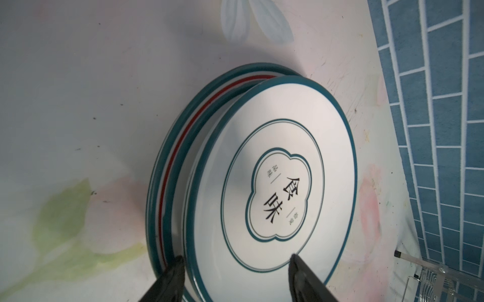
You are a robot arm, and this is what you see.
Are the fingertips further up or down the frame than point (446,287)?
Up
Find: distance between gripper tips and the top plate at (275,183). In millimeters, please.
71mm
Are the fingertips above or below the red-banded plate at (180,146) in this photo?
Below
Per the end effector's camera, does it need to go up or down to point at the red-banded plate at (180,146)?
Up
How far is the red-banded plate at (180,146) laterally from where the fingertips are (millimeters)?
Left 33mm
